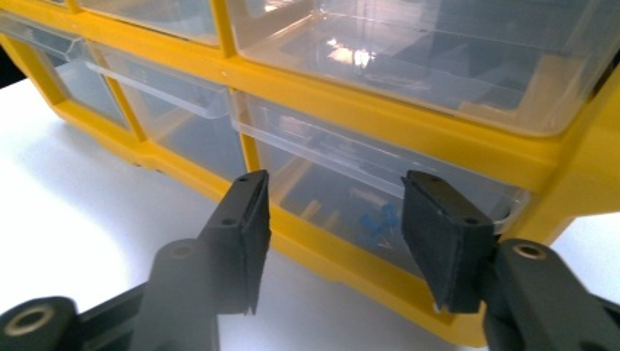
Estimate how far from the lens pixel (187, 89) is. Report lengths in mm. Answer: About 152 mm
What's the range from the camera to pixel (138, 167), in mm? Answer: About 261 mm
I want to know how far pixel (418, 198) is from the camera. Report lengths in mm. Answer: About 86 mm
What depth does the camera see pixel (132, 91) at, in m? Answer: About 0.205 m
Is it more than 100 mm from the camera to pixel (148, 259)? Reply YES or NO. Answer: YES
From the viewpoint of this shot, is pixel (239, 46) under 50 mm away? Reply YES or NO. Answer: NO
